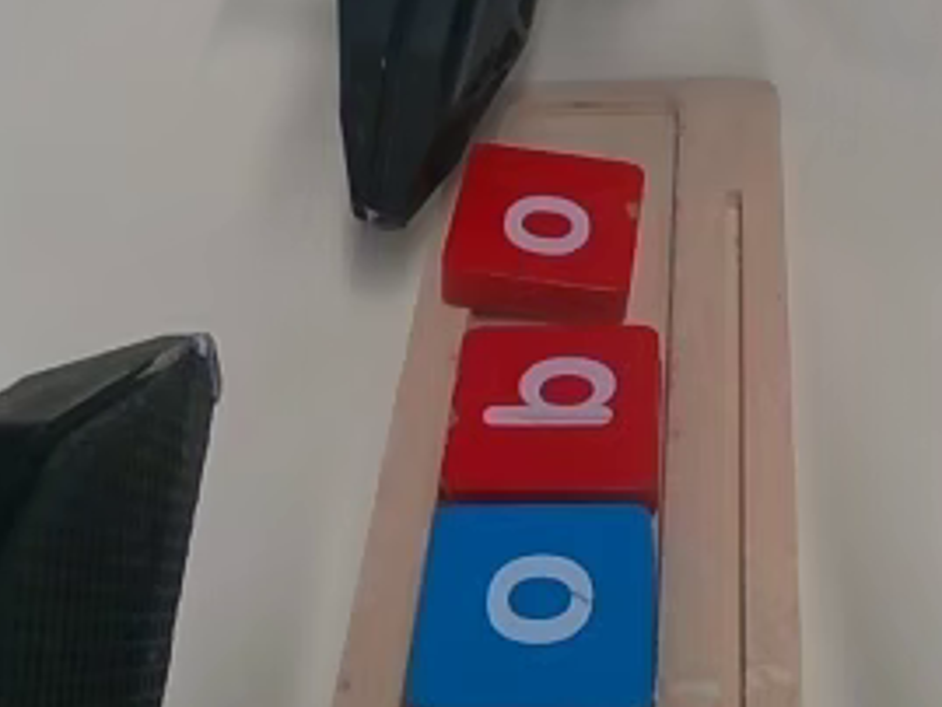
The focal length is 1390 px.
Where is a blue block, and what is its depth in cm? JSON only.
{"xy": [541, 596], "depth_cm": 18.1}
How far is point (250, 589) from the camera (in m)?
0.20
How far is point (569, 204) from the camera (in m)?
0.23
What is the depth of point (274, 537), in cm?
20.5
